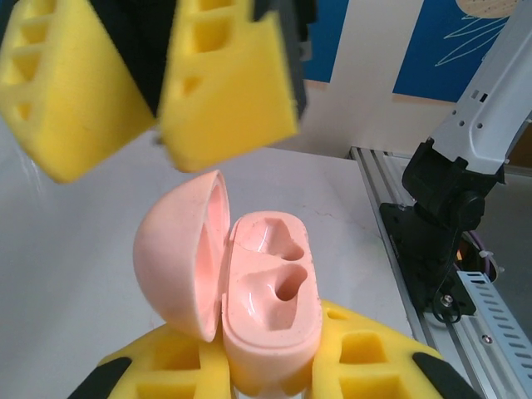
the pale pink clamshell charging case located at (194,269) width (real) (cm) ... 4
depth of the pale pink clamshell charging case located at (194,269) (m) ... 0.06
